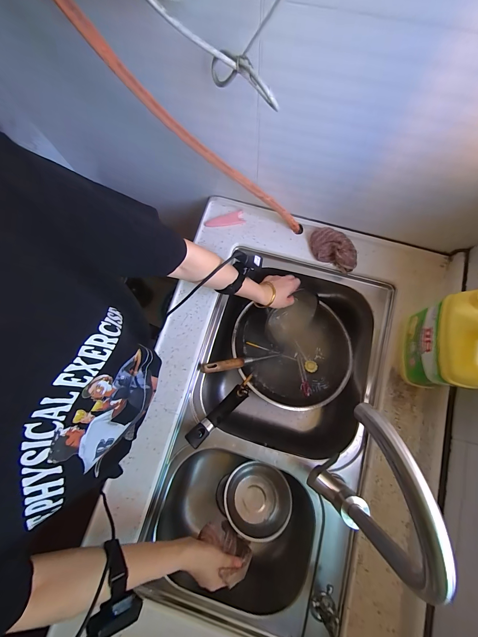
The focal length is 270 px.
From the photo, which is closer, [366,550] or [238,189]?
[366,550]

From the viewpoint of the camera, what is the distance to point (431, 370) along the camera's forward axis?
0.457m

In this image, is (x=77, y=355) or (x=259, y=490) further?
(x=259, y=490)

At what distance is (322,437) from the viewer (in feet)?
2.222

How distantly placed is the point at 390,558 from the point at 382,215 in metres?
0.566

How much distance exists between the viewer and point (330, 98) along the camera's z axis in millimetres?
400

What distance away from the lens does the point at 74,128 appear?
0.604 m

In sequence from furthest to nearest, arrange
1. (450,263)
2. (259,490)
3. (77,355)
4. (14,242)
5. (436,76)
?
(259,490), (450,263), (436,76), (77,355), (14,242)

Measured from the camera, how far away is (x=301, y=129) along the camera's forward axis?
45.7cm

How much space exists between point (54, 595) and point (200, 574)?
0.227 m

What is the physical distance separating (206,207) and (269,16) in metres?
0.384

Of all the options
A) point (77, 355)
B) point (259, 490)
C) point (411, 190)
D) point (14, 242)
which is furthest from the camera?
point (259, 490)

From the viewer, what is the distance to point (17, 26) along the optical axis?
443 mm

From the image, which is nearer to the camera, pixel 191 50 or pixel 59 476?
pixel 59 476

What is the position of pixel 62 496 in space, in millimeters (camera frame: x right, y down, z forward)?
(-168, 170, 259)

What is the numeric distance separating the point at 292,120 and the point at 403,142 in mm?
178

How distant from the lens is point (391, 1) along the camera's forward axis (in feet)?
0.953

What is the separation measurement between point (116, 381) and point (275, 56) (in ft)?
1.546

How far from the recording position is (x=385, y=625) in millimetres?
466

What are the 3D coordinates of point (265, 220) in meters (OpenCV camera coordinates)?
(0.065, -0.241, 0.666)

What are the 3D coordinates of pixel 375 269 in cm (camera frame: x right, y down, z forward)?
(31.7, -11.3, 63.2)

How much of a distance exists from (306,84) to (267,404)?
26.92 inches

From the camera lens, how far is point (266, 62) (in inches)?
14.81
